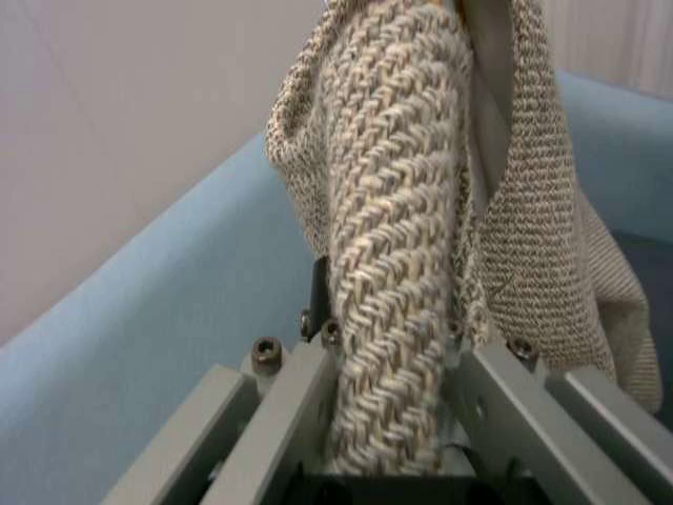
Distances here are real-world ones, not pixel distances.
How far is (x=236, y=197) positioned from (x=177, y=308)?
0.496 feet

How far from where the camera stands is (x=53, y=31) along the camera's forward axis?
1.486 feet

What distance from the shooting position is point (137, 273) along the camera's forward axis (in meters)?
0.465

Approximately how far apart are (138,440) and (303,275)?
0.300m

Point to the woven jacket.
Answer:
[394, 209]

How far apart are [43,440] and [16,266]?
184mm

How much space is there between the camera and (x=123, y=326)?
17.41 inches

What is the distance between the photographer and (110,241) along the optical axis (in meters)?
0.537

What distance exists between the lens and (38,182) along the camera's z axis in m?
0.462

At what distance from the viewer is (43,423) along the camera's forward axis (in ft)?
1.297

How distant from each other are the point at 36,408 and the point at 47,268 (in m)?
0.160

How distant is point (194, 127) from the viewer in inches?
23.42

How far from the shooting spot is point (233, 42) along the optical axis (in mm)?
614

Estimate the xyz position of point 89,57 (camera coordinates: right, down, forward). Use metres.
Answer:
(-0.349, -0.215, 0.483)

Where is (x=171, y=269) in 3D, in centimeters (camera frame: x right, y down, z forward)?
(-22.7, 1.3, 47.7)
